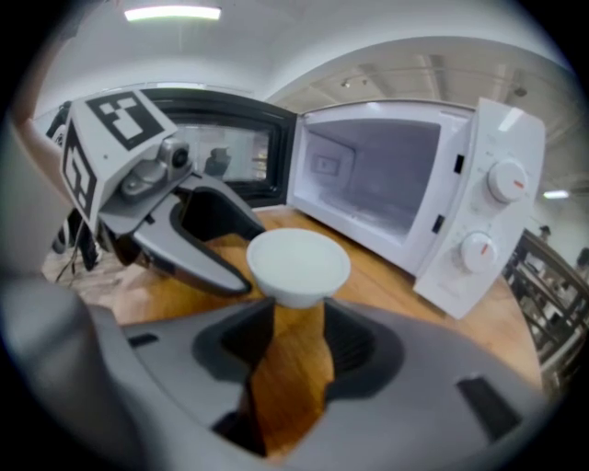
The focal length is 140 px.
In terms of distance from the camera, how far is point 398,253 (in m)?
0.182

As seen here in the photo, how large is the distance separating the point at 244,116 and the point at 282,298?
0.311 m

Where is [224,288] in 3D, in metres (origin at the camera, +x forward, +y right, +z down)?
(0.084, -0.050, 0.038)

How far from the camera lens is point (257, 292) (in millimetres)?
145

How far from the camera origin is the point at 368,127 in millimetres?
204

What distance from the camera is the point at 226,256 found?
185 mm

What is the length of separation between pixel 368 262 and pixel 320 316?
0.434 feet

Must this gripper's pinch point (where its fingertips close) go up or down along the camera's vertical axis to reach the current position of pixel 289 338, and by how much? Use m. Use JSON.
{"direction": "down", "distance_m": 0.039}

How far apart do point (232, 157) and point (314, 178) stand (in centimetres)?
24.3

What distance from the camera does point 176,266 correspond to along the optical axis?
0.069 m

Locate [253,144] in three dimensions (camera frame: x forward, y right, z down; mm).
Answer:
(262, -95, -189)

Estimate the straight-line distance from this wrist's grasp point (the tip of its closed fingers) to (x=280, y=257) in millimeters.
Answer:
58

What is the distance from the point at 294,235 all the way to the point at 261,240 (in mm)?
42

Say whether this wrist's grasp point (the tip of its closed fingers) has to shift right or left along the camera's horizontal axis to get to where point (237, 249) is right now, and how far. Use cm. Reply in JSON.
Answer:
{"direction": "left", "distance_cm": 8.4}

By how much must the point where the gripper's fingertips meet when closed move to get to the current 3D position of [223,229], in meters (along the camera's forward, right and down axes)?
(0.052, -0.085, -0.057)

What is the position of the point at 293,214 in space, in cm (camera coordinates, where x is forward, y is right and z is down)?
(34.4, -1.2, -4.5)

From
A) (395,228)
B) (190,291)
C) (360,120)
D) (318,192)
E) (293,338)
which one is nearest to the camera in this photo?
(293,338)

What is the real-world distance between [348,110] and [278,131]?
6.13 inches

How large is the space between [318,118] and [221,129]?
0.197 metres

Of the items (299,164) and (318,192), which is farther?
(318,192)

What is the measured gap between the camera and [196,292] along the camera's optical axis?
0.415 feet

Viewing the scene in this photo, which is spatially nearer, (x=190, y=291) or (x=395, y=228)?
(x=190, y=291)

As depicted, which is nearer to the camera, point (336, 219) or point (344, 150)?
point (336, 219)

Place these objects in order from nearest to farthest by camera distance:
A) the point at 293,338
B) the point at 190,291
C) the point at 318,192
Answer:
the point at 293,338 → the point at 190,291 → the point at 318,192

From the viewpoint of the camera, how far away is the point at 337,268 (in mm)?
145

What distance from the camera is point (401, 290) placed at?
0.162m

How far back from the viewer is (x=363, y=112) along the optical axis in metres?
0.171
